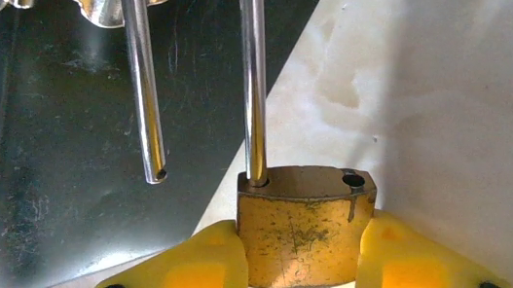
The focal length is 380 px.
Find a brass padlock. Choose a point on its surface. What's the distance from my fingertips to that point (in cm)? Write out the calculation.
Where the fingertips would meet: at (289, 237), depth ≈ 9.4 cm
Brass padlock: at (304, 222), depth ≈ 8.1 cm
Forward = object depth − fingertip depth = 8.1 − 9.4 = -1.3 cm
Right of the fingertips ≈ 0.3 cm
Down from the fingertips ≈ -0.8 cm
Distance = √(forward² + right² + down²) = √((-1.3)² + 0.3² + (-0.8)²) = 1.6 cm
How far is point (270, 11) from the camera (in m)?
0.11
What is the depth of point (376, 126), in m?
0.10
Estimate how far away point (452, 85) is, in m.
0.08
